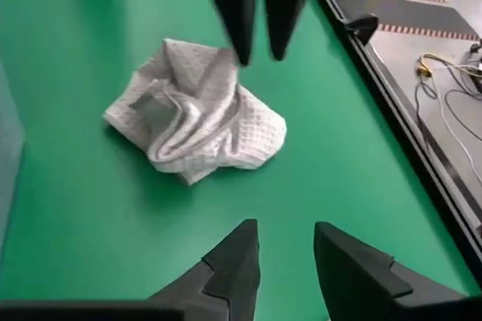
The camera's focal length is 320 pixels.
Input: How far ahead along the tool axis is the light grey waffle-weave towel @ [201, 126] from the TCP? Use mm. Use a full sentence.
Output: In the pointing direction, the distance still to close between the jaws and the light grey waffle-weave towel @ [201, 126] is 160 mm.
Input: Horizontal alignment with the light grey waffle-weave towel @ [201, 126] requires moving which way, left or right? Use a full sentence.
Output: Relative to my fingers, the light grey waffle-weave towel @ [201, 126] is on my left.
